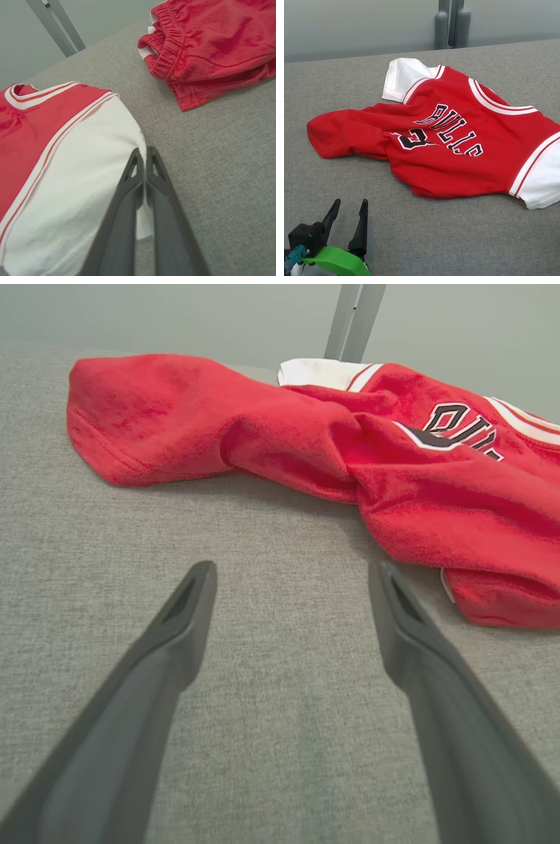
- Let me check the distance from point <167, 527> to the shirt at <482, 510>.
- 16 centimetres.
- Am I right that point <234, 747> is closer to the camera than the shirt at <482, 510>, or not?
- Yes.
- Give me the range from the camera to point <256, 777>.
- 13 centimetres.
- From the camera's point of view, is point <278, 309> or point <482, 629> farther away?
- Point <278, 309>.
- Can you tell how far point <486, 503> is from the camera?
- 19 centimetres.
